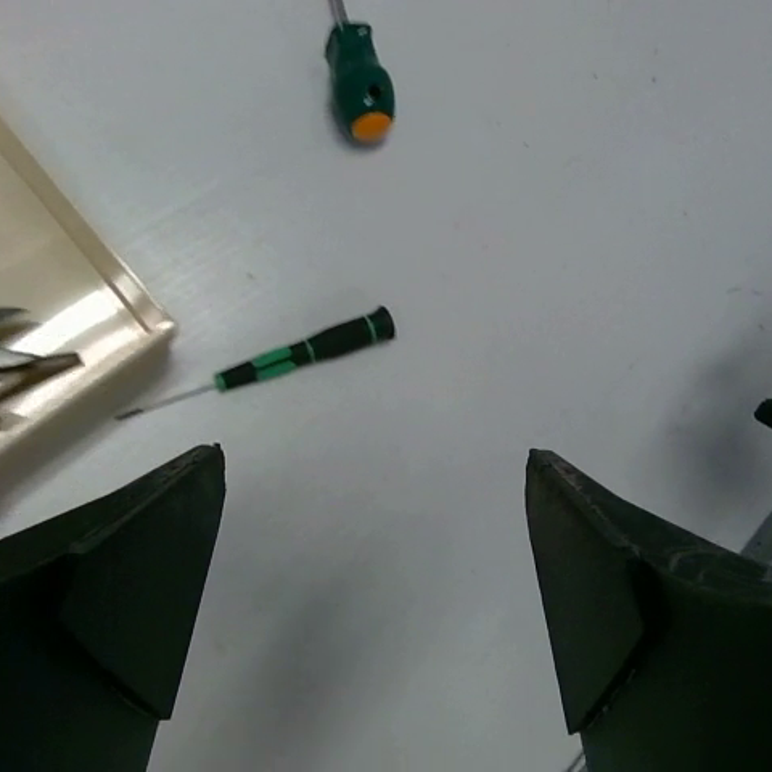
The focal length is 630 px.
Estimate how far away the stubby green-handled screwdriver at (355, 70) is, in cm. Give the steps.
Physical size ≈ 2.8 cm
Endpoints: (331, 74), (382, 67)
Size in pixels = √((382 − 331)² + (74 − 67)²) = 51 px
Distance = focal length × physical size ÷ size in pixels = 630 × 2.8 ÷ 51 = 34.6 cm
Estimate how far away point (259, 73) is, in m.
0.34
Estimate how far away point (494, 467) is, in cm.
37.5
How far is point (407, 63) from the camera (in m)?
0.38
